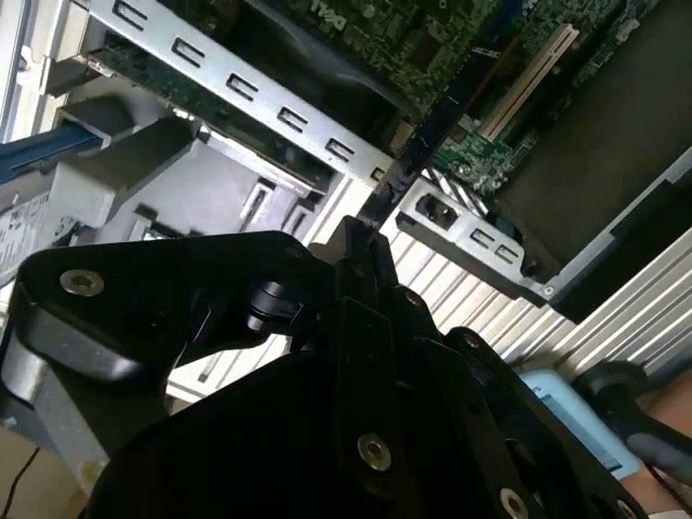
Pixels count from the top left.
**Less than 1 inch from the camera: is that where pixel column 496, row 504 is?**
No

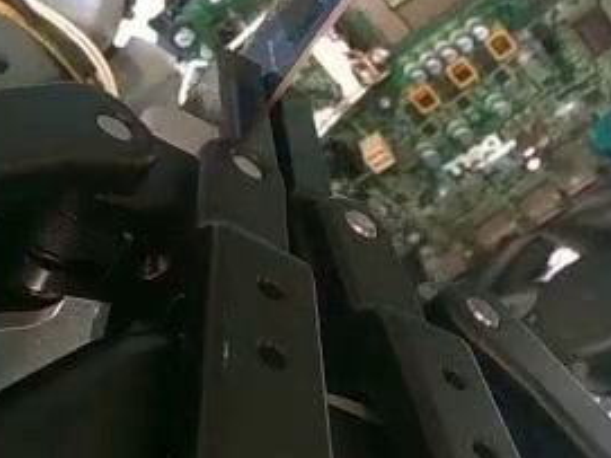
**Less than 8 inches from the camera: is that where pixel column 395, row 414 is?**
Yes

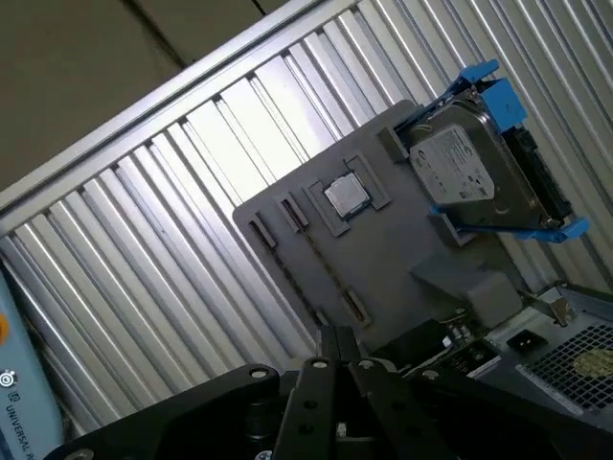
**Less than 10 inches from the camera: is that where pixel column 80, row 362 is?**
No

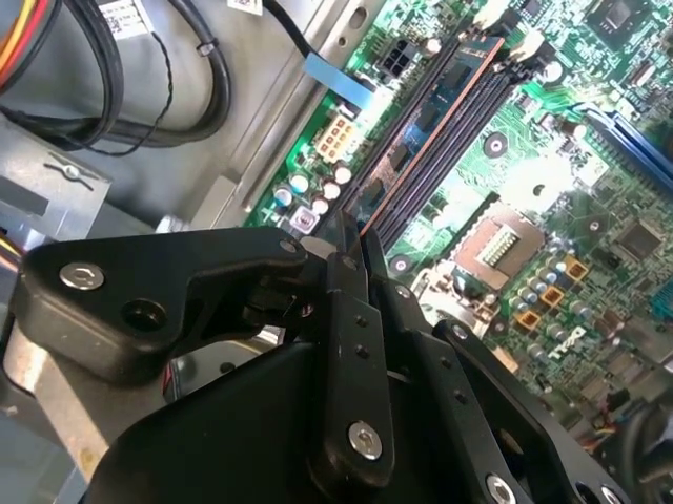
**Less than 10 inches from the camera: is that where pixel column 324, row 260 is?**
Yes

